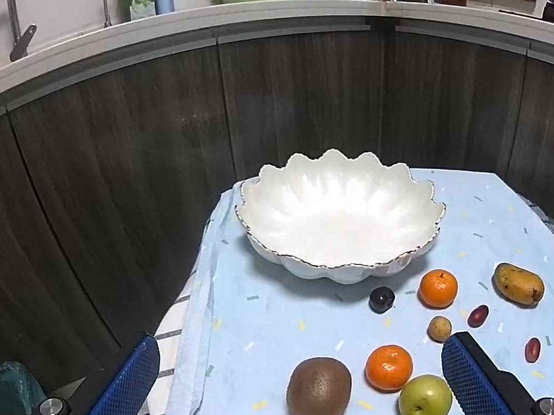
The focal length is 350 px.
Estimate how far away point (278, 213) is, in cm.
52.6
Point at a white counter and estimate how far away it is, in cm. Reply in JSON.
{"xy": [305, 9], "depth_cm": 59.3}
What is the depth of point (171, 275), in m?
0.744
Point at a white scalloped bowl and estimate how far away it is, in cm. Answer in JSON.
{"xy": [341, 214], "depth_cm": 53.9}
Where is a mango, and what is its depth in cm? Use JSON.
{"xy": [518, 283], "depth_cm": 35.7}
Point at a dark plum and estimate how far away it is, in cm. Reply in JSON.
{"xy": [382, 299], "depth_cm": 37.7}
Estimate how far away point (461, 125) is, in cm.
69.4
